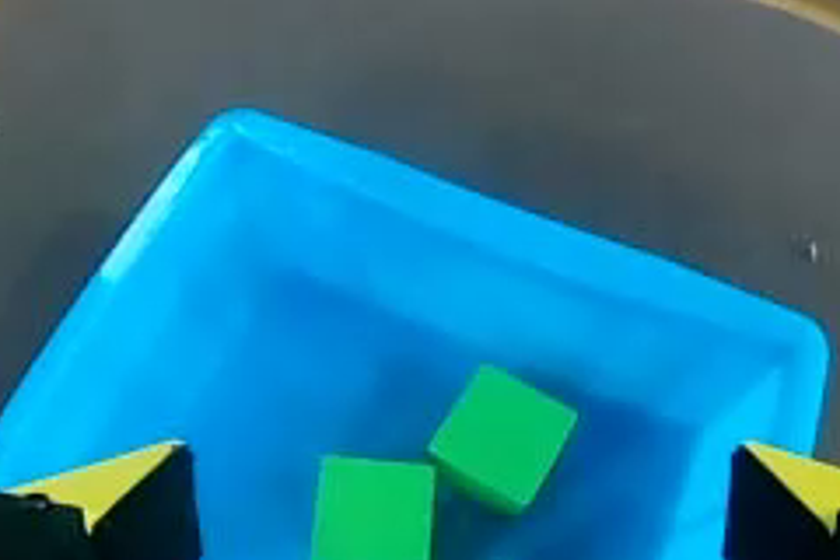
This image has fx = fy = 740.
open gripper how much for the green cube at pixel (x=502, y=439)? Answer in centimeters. 2.9 centimeters.
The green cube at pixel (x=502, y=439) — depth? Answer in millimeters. 183 millimeters.
